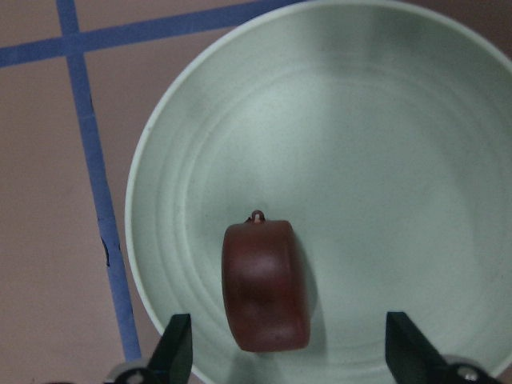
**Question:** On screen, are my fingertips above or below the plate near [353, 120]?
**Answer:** Below

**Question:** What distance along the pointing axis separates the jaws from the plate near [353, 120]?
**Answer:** ~0.030 meters

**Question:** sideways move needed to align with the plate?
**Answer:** Right 0.034 meters

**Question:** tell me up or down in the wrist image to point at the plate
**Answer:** Up

